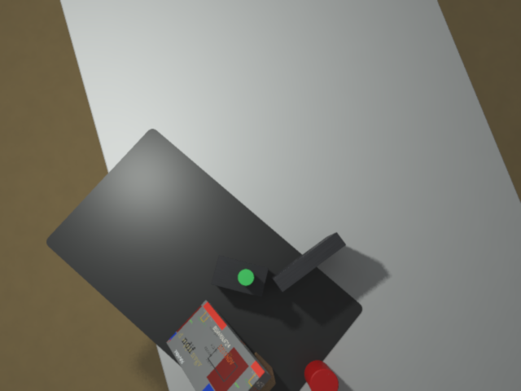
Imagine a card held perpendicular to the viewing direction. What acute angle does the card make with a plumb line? 81 degrees
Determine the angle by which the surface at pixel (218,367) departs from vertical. 42 degrees
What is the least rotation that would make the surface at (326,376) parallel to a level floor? 0 degrees
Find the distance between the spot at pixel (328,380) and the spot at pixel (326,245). 20.3 centimeters
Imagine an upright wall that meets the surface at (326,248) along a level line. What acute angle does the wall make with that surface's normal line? 1 degree
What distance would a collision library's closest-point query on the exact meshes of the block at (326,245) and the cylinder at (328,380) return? 13.0 centimeters
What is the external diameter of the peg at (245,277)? 2.3 centimeters
